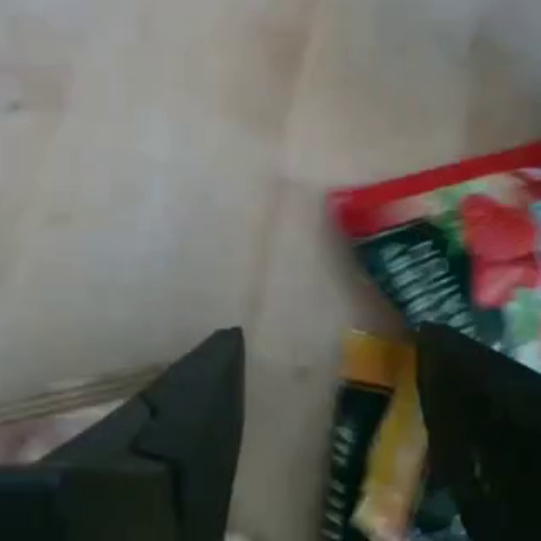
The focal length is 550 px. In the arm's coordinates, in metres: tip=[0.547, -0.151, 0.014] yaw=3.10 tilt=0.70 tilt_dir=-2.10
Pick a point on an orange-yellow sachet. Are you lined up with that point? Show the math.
Orange-yellow sachet: pixel (371, 442)
Spot straight below the gripper: (309, 341)
Error right in the image ≈ 0.012 m
Error up in the image ≈ -0.021 m
Image right, in the arm's axes = (cos(yaw), sin(yaw)) = (cos(3.10), sin(3.10)) = (-0.999, 0.042)
Image up, in the arm's axes = (-sin(yaw), cos(yaw)) = (-0.042, -0.999)
Move = error right · image right + error up · image up = 0.012 · (-0.999, 0.042) + (-0.021) · (-0.042, -0.999) = (-0.011, 0.021) m
New position = tip + move = (0.547, -0.151) + (-0.011, 0.021) = (0.536, -0.130) m
Length of the move = √((-0.011)² + 0.021²) = 0.024 m
Lined up (within 0.02 m)? 0.024 ≥ 0.02, so no
